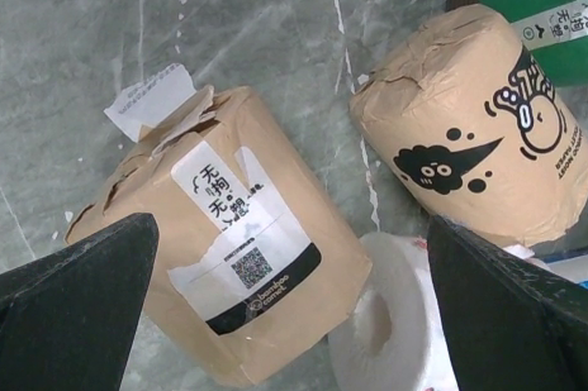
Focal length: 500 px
Pulling a string tight with the labelled brown roll at <228, 251> as the anchor and the cartoon brown roll at <475, 143> as the far end, which way does it stretch in the image, left or right?
right

To push the labelled brown roll at <228, 251> away from the cartoon brown roll at <475, 143>, which side of the labelled brown roll at <228, 251> does my hand go on, left or right, from the camera's view?
right

If you index the photo as a matrix with rows counted from the top, does the cartoon brown roll at <475, 143> sit in a later row than the labelled brown roll at <228, 251>?
no

